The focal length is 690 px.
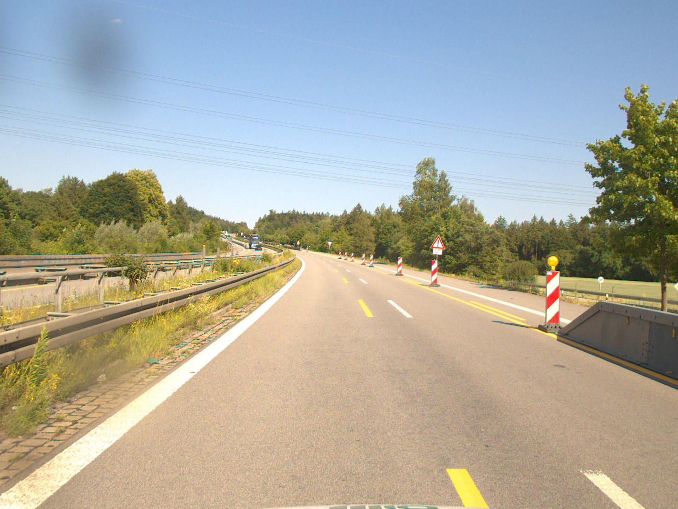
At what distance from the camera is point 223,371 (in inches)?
335

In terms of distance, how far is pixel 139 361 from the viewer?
355 inches

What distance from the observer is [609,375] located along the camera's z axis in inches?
334

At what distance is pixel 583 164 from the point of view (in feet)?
91.5

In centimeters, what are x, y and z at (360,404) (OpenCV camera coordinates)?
(22, 144, 689)

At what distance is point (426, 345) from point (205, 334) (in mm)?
4073

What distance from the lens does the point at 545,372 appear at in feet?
28.5

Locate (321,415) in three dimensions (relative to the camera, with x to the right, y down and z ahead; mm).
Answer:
(-162, 1409, 6294)

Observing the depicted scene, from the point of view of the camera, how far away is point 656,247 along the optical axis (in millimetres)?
26014

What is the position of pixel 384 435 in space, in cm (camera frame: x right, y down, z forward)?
(37, 140, 557)

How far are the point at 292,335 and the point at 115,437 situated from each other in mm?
6804

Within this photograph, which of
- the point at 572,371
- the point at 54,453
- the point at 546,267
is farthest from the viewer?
the point at 546,267

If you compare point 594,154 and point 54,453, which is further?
point 594,154

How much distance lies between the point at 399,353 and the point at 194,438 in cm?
520

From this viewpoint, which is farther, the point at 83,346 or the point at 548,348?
the point at 548,348

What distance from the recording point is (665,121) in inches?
950

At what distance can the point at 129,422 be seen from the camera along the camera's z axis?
5968 millimetres

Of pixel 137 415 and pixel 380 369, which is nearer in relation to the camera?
pixel 137 415

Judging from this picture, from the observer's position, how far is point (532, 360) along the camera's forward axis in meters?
9.59

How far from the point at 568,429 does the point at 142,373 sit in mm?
5120

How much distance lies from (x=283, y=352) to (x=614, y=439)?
546 centimetres

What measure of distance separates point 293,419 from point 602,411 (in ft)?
9.80

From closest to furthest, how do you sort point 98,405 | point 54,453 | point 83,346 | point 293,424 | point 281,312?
point 54,453 → point 293,424 → point 98,405 → point 83,346 → point 281,312
